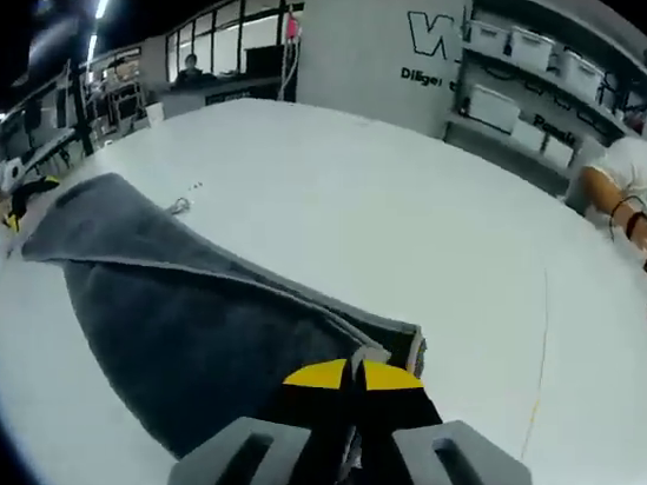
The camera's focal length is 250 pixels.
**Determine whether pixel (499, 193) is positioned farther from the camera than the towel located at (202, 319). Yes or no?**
Yes.

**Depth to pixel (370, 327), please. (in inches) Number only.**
6.4

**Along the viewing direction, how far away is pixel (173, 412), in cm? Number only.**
10.4

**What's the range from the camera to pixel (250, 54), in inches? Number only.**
119.1

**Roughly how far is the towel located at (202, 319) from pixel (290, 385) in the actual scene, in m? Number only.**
0.110

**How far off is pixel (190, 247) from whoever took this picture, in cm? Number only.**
22.4

